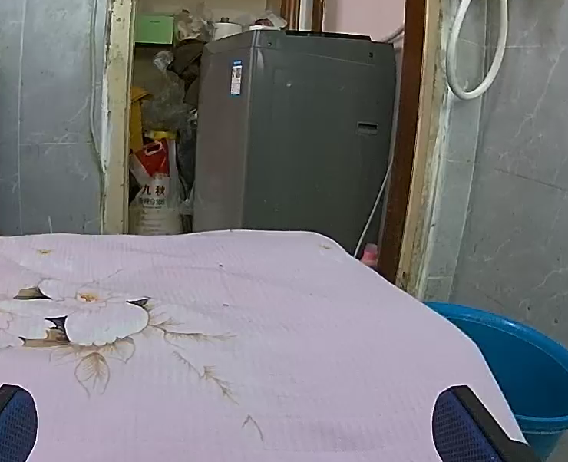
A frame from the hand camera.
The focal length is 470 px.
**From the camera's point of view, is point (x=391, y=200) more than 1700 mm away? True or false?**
false

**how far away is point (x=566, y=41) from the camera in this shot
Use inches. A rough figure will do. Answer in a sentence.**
From the lens, point (x=566, y=41) is about 31 in away.

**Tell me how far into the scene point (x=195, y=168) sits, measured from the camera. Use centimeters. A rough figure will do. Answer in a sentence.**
Seen from the camera, point (x=195, y=168) lies at a depth of 181 cm.

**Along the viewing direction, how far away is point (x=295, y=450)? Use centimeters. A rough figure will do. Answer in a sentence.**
In camera coordinates, point (x=295, y=450) has a depth of 19 cm.

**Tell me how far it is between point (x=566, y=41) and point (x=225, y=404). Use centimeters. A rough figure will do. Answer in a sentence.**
The vector from point (x=566, y=41) to point (x=225, y=404) has a length of 98 cm.

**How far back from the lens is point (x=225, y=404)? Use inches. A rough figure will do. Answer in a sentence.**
The depth of point (x=225, y=404) is 8 in.

